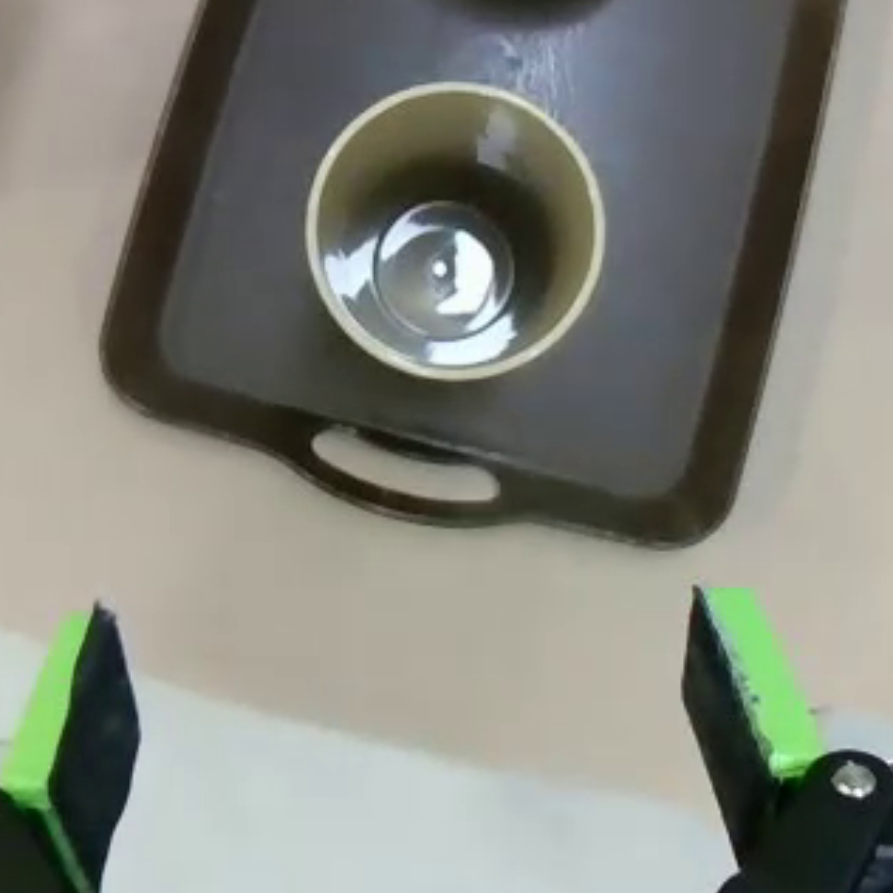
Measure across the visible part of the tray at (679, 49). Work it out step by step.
True size ≈ 28.5 cm
Edges: (197, 23), (806, 175)
Size in the image = √((806 - 197)² + (175 - 23)²) = 628 px
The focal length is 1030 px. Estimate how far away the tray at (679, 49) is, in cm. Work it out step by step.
Depth = focal length · true size / size in the image = 1030 · 28.5 / 628 = 46.7 cm
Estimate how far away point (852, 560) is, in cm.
47.2
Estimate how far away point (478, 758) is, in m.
0.457
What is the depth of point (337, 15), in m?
0.461
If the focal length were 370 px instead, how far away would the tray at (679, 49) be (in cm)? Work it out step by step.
Depth = focal length · true size / size in the image = 370 · 28.5 / 628 = 16.8 cm
